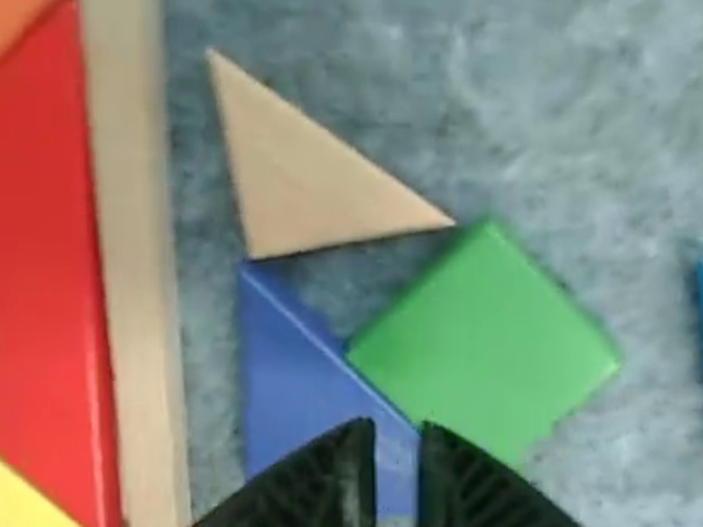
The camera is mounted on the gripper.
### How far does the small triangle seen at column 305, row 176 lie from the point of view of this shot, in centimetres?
13.0 centimetres

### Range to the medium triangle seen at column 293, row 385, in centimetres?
13.9 centimetres

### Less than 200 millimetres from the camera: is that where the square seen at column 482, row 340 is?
yep

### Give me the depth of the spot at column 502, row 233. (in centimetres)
12.9 centimetres

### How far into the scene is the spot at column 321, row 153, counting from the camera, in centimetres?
12.9 centimetres

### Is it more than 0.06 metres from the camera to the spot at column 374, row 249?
yep

